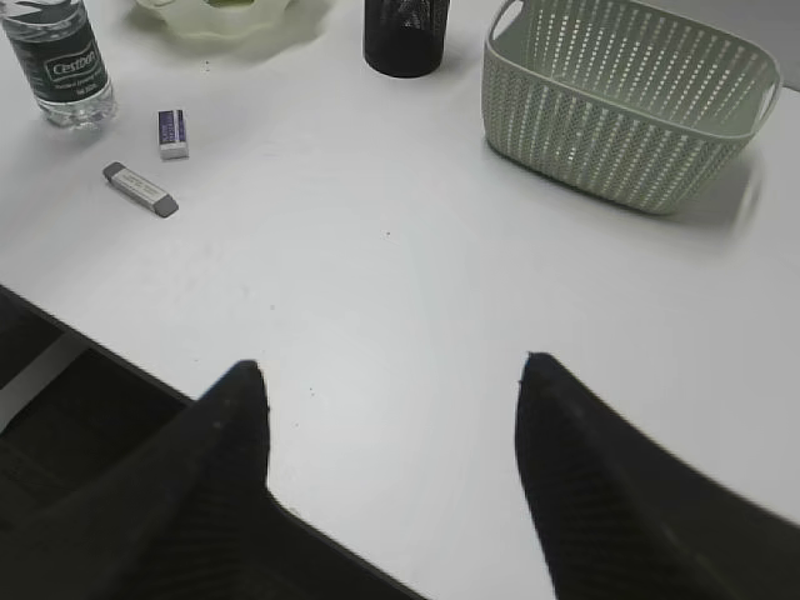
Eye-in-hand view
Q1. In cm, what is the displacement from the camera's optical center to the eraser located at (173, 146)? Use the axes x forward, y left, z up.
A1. (47.9, 17.8, 10.2)

